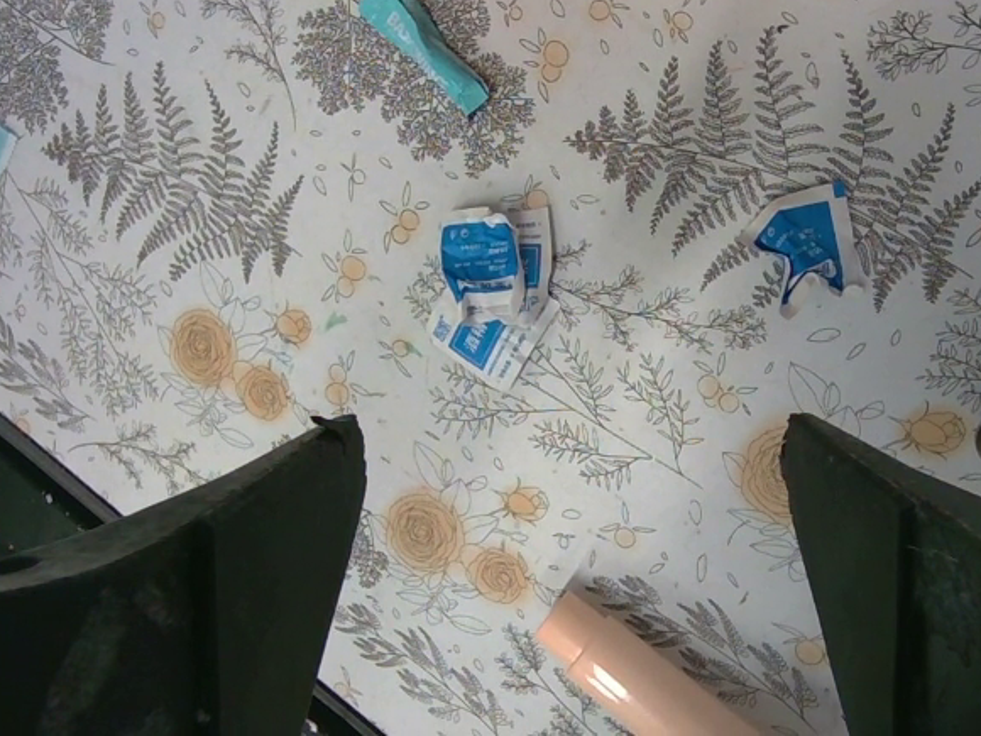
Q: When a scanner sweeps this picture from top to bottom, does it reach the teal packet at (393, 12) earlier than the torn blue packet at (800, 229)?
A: yes
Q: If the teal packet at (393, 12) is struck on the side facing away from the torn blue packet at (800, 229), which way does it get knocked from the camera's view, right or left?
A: right
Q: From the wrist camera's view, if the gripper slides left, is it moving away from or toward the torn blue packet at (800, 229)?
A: away from
